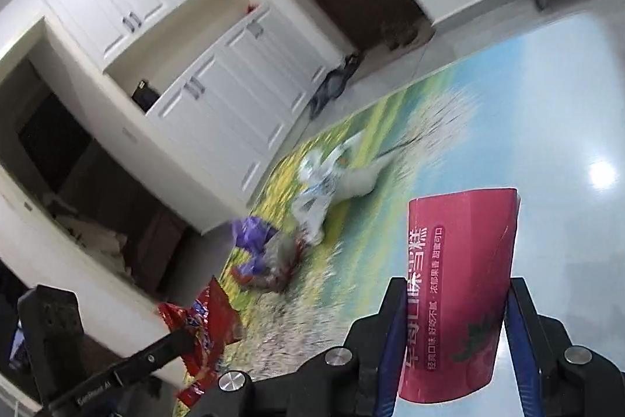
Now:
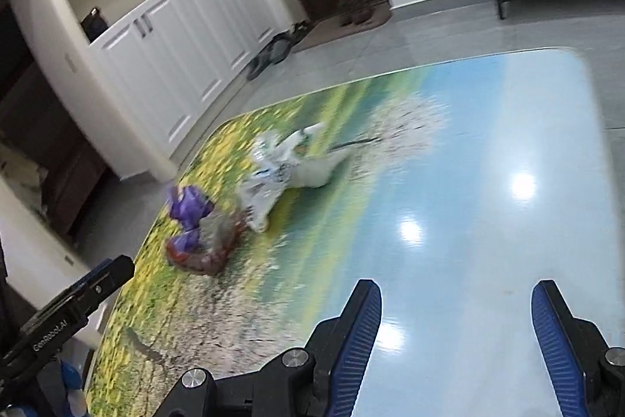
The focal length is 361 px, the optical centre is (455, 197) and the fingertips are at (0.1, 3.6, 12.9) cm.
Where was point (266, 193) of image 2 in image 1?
[317, 207]
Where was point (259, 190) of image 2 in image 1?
[311, 206]
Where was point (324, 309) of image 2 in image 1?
[374, 305]
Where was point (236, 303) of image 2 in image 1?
[299, 312]
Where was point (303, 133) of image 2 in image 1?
[343, 146]
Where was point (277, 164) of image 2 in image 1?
[322, 179]
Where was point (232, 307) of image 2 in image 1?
[296, 317]
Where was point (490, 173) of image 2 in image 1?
[521, 149]
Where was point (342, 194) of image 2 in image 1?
[387, 196]
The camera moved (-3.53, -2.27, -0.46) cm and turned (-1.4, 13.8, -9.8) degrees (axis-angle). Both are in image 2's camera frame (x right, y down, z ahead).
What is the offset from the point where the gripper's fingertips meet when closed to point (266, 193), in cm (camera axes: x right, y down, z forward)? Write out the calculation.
Same point in image 1: (317, 207)
Lens distortion: too large to triangulate
Depth ≈ 27.9 cm
Right of the camera ≈ -16.2 cm
Down from the camera ≈ -0.4 cm
From the fingertips = (right, down, depth) − fingertips = (-16.2, -0.4, 27.9) − (0.1, 3.6, 12.9) = (-16.3, -4.0, 15.0) cm
Between the fingers? no
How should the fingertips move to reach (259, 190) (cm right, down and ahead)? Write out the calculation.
Same point in image 1: (311, 206)
Lens distortion: too large to triangulate
Depth ≈ 28.1 cm
Right of the camera ≈ -17.1 cm
Down from the camera ≈ -0.6 cm
From the fingertips = (right, down, depth) − fingertips = (-17.1, -0.6, 28.1) − (0.1, 3.6, 12.9) = (-17.2, -4.2, 15.2) cm
Between the fingers? no
